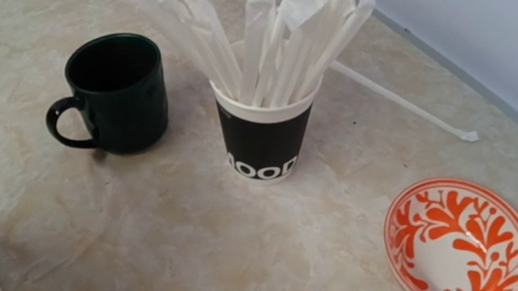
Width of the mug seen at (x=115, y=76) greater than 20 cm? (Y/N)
N.
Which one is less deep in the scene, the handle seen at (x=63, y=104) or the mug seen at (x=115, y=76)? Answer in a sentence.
Measured from the camera, the closer of the handle seen at (x=63, y=104) and the mug seen at (x=115, y=76) is the handle.
